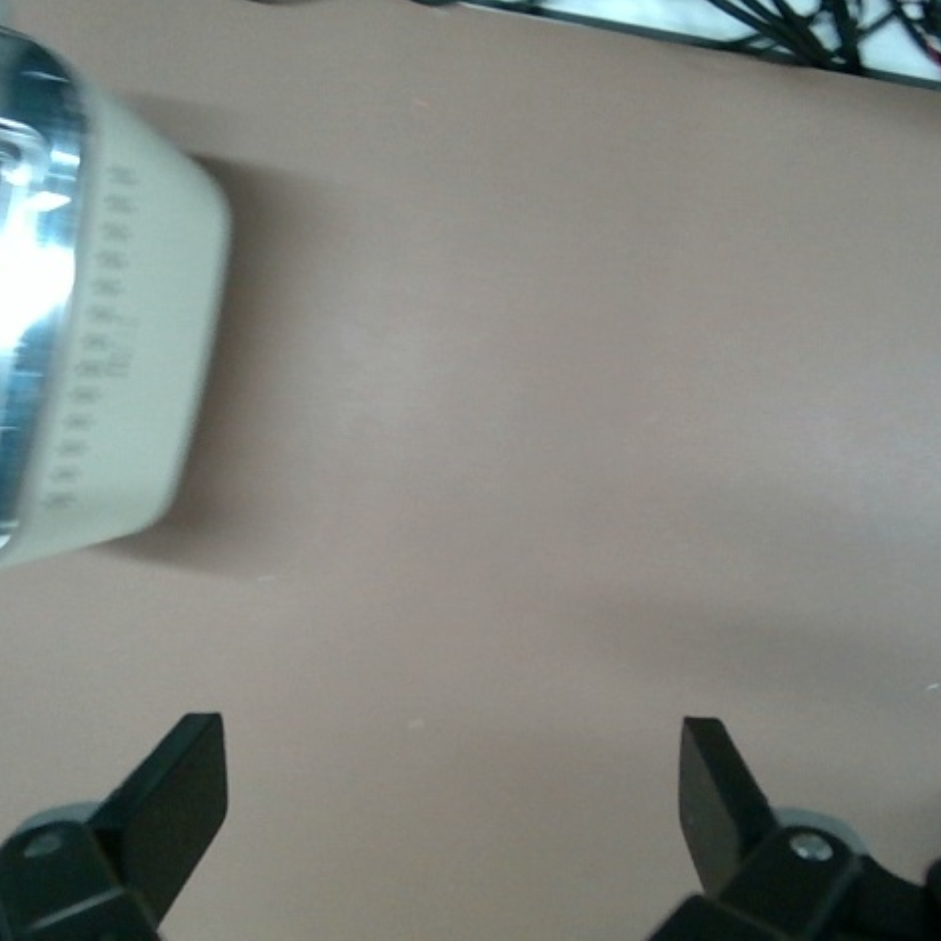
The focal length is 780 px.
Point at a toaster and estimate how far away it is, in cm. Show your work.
Pixel: (44, 244)
Opposite edges: (42, 48), (42, 555)
Apparent size = 555 − 48 = 507 px
True size ≈ 23.9 cm
Distance = focal length × true size ÷ apparent size = 780 × 23.9 ÷ 507 = 36.8 cm
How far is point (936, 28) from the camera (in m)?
0.47
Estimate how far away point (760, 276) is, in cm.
49.3
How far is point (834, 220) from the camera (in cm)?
48.9
